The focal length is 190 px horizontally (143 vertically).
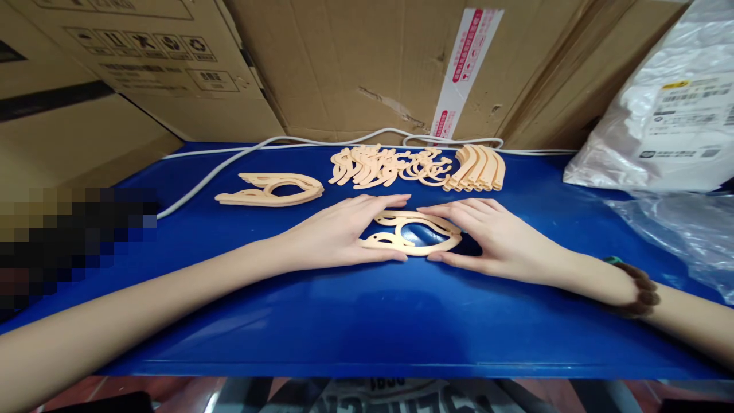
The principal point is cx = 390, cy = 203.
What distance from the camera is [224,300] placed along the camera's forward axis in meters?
0.172

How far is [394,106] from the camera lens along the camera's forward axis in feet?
1.032

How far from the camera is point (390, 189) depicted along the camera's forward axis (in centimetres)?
28.6

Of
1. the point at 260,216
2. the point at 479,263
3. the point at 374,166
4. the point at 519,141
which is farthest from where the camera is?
the point at 519,141

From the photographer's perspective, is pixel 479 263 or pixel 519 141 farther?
pixel 519 141

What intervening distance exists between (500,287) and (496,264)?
4.3cm

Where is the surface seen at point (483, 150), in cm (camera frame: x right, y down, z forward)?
(16.6, -12.6, 32.9)

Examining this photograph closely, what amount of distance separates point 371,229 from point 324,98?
29.3cm

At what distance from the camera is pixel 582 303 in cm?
17.9

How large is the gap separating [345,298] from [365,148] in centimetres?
29.6

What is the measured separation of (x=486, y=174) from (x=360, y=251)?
0.237 m

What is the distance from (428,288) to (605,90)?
44.0 cm

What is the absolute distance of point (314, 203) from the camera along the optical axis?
0.872 ft

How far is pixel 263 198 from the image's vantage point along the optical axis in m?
0.251

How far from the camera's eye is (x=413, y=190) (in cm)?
28.9

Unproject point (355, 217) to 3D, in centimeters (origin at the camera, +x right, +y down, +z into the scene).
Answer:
(-3.4, 1.7, 18.0)

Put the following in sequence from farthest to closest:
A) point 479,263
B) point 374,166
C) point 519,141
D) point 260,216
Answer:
1. point 519,141
2. point 374,166
3. point 260,216
4. point 479,263

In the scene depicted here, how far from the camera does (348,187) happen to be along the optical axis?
284 mm

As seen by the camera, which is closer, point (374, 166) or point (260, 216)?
point (260, 216)

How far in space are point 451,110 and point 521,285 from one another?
0.349 metres

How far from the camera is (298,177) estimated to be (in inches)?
10.83

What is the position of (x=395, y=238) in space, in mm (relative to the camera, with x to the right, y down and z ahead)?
(6, 54, 220)

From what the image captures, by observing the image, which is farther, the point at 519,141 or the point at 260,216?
the point at 519,141
